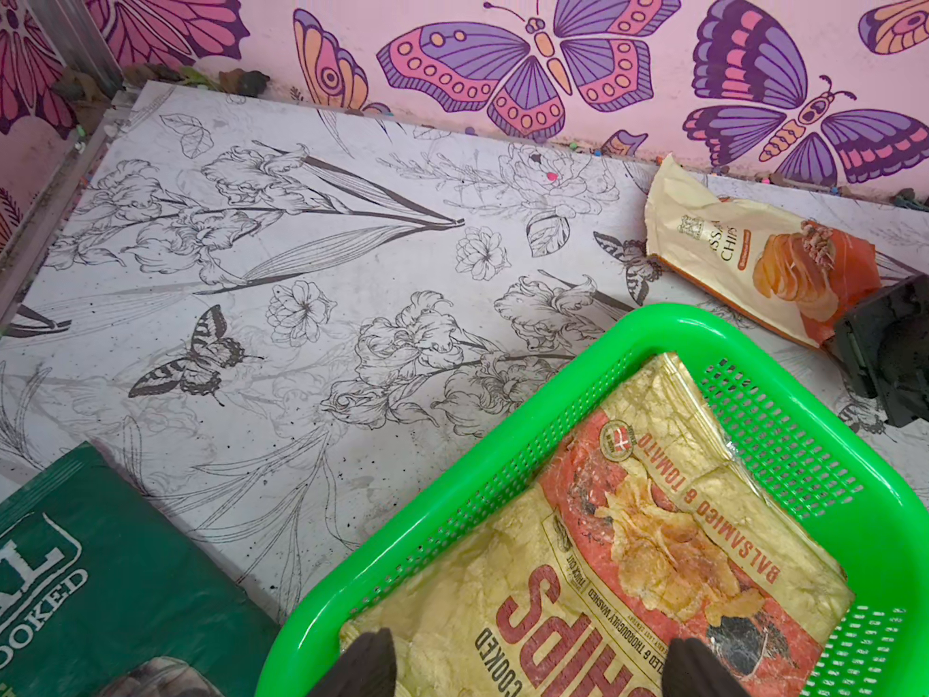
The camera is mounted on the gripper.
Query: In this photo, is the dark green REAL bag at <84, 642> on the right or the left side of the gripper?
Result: left
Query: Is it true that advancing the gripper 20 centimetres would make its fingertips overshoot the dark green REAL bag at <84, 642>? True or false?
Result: True
